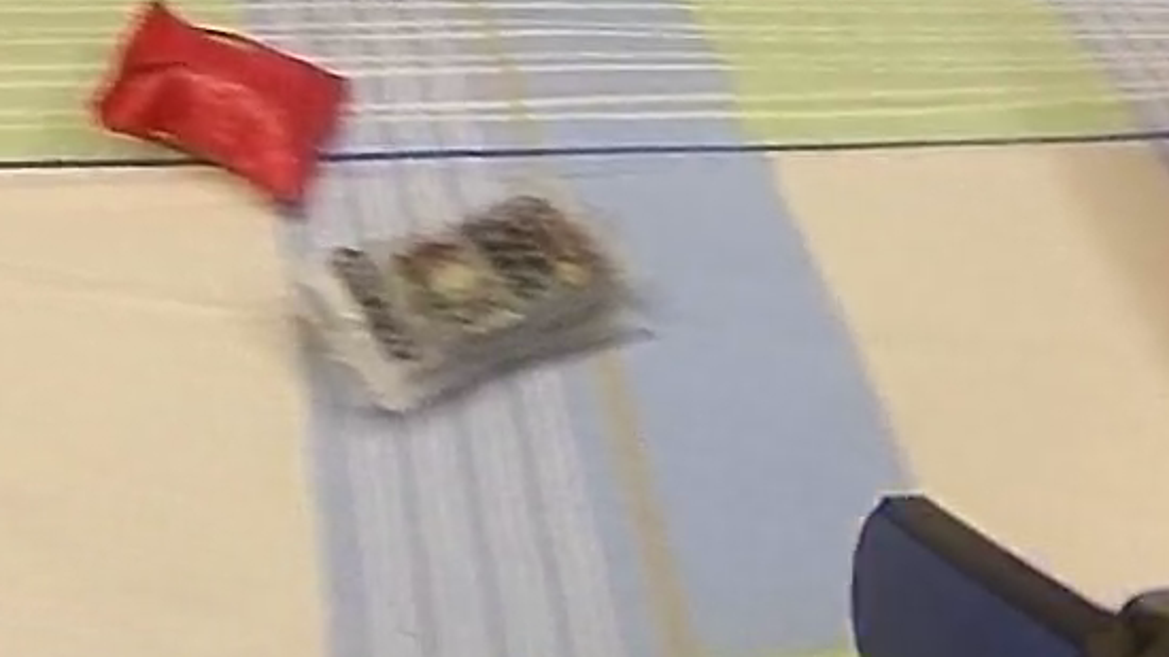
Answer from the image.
How much jaw opening does the red packet require?
1: 17 mm 2: 81 mm 3: 37 mm 4: 8 mm
Answer:
3
So how far is the table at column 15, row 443 from the red packet at column 217, row 96?
1: 27 mm 2: 56 mm 3: 13 mm 4: 115 mm
Answer:
4
Let me know the depth of the table.
1: 358 mm 2: 525 mm
Answer:
1
Roughly how long would you say the red packet is?
1: 229 mm 2: 65 mm 3: 122 mm
Answer:
2
